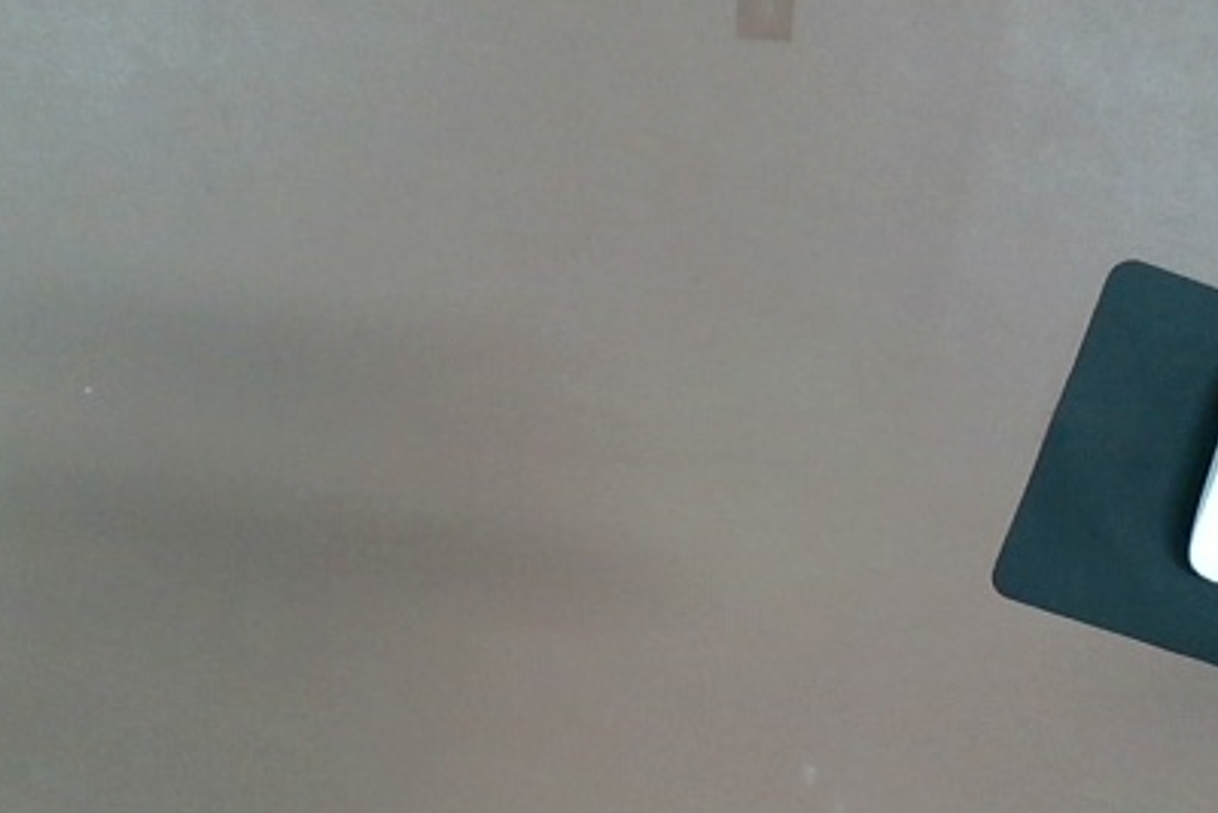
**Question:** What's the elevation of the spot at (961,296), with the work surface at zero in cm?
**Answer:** The spot at (961,296) is 0.0 centimetres above the work surface.

